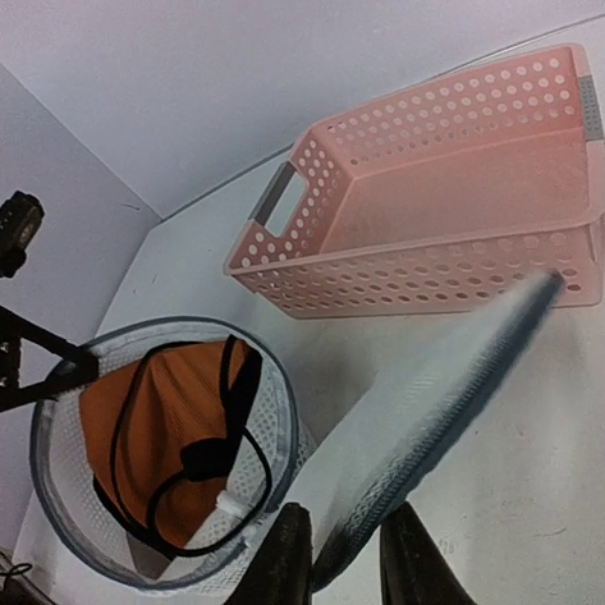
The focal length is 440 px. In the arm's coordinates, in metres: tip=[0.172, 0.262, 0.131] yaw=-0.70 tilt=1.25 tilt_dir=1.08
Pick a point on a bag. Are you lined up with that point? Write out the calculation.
Bag: at (164, 418)
Spot straight below the gripper: (508, 561)
Error right in the picture ≈ -0.161 m
Error up in the picture ≈ 0.088 m
Picture right, in the arm's axes = (cos(yaw), sin(yaw)) = (cos(-0.70), sin(-0.70)) = (0.765, -0.644)
Picture up, in the arm's axes = (-sin(yaw), cos(yaw)) = (0.644, 0.765)
Move = error right × picture right + error up × picture up = -0.161 × (0.765, -0.644) + 0.088 × (0.644, 0.765) = (-0.066, 0.171) m
New position = tip + move = (0.172, 0.262) + (-0.066, 0.171) = (0.106, 0.433) m
Distance to move = √((-0.066)² + 0.171²) = 0.183 m
Lined up (within 0.02 m)? 0.183 ≥ 0.02, so no
